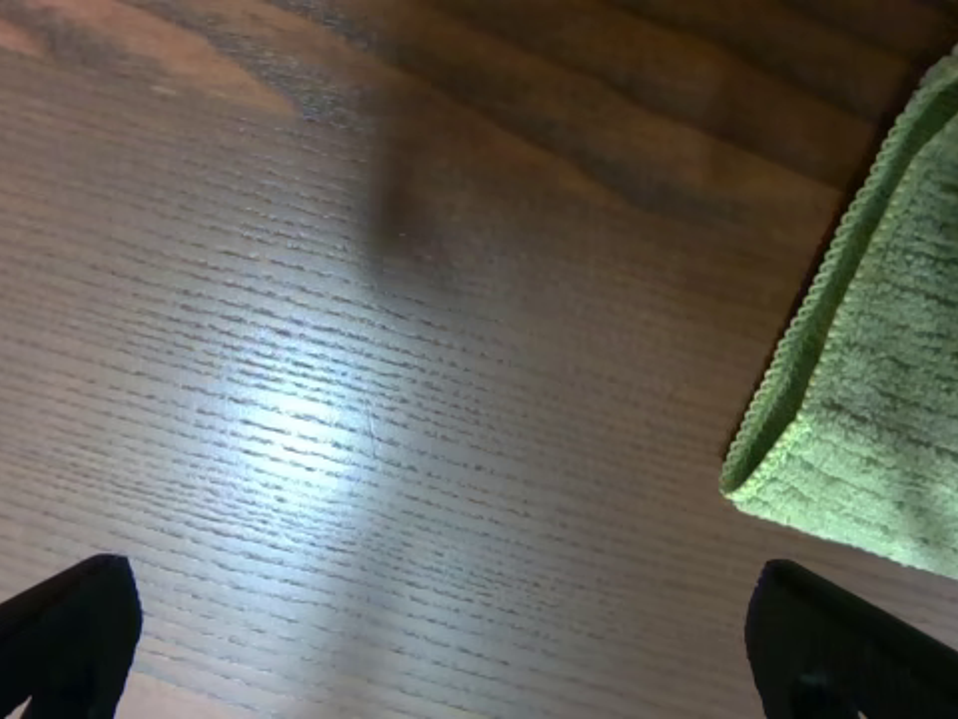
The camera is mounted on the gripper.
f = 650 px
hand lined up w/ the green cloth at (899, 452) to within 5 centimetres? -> No
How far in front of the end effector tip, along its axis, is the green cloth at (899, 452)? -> ~5.4 centimetres
